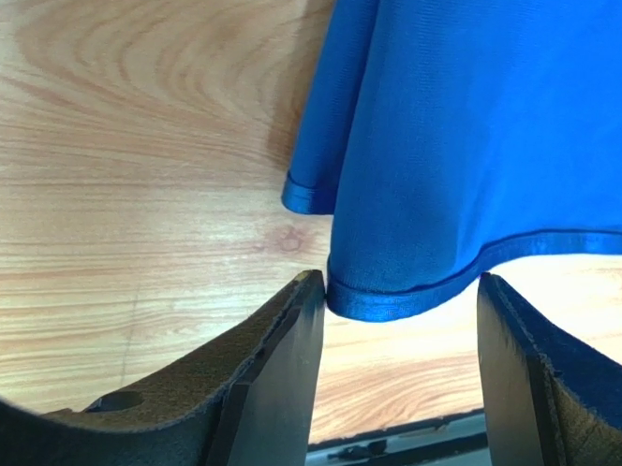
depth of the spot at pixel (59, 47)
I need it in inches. 5.0 in
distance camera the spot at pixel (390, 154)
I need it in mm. 152 mm
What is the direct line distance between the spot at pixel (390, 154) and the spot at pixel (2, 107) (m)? 0.085 m
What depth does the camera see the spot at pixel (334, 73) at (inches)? 5.7 in
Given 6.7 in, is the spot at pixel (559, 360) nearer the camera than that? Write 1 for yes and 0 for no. 1
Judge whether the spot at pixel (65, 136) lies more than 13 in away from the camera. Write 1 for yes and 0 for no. 0
